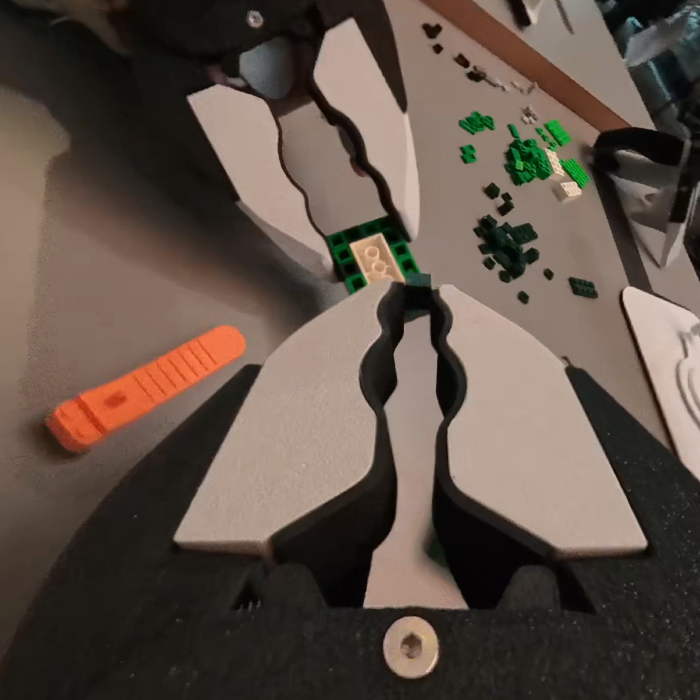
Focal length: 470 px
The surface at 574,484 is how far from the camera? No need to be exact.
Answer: 3 inches
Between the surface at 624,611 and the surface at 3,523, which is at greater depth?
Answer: the surface at 3,523
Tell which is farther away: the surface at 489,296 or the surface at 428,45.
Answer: the surface at 428,45
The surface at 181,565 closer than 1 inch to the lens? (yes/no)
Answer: no
